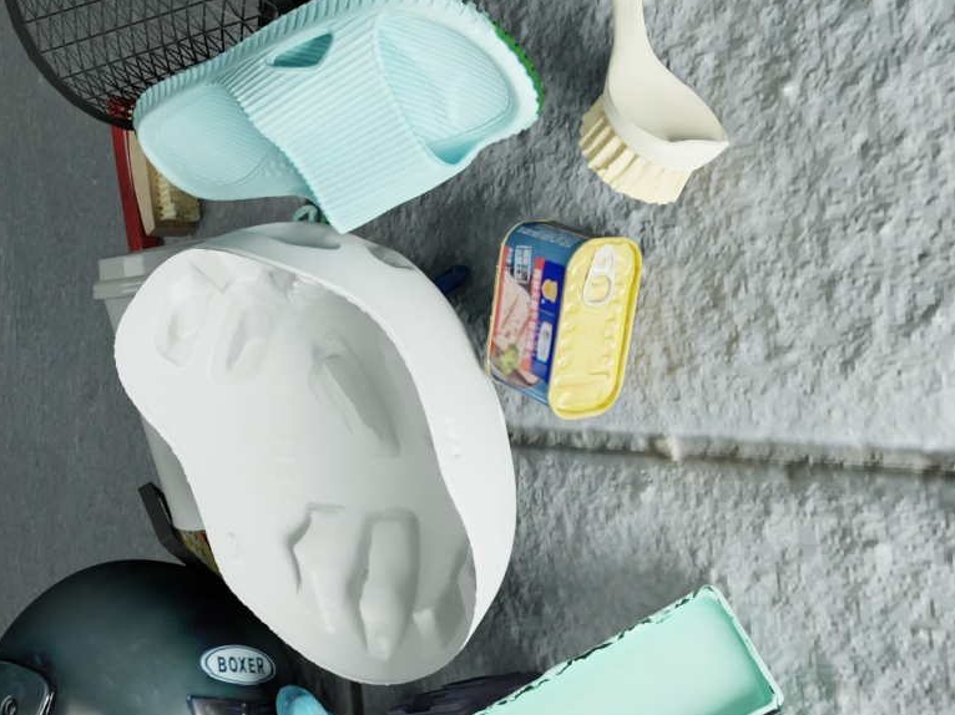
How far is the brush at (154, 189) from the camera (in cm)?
100.6
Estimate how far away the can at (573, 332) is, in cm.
62.1
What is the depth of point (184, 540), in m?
0.98
